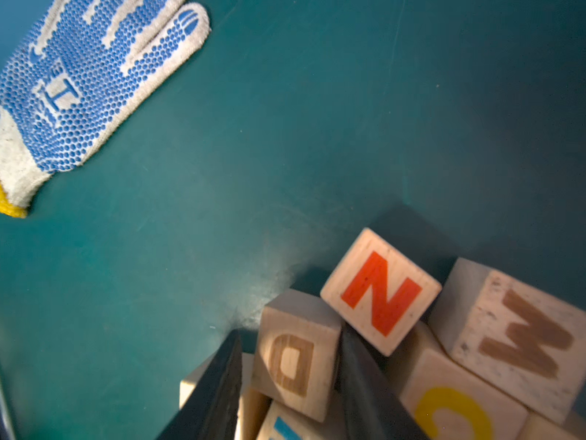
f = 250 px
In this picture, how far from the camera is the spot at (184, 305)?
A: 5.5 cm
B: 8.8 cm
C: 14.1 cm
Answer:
C
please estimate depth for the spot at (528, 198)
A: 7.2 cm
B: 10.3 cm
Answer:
B
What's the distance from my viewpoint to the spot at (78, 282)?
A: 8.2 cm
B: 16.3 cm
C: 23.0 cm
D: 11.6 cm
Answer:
B
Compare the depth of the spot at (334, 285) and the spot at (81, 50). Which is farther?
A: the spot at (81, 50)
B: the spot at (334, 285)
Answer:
A
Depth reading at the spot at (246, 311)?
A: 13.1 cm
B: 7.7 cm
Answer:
A
